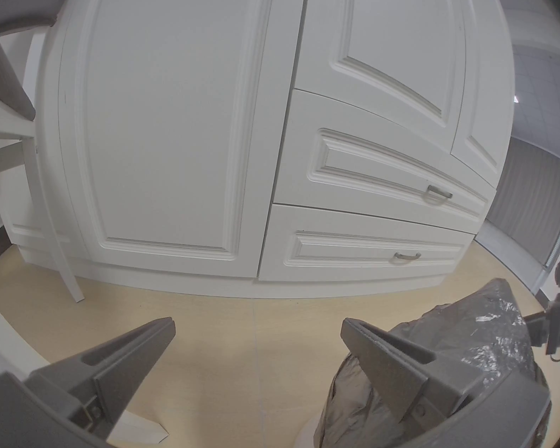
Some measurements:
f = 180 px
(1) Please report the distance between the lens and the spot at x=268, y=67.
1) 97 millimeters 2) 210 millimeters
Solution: 2
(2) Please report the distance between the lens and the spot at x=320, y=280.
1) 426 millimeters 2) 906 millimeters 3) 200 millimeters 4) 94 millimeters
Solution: 1
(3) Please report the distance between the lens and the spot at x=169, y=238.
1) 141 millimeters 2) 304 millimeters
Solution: 2
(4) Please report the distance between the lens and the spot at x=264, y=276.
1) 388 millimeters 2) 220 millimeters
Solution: 1
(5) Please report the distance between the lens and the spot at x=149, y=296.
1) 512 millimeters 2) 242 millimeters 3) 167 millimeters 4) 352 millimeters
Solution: 4
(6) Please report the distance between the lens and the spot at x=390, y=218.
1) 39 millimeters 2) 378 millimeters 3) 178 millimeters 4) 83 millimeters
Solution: 2
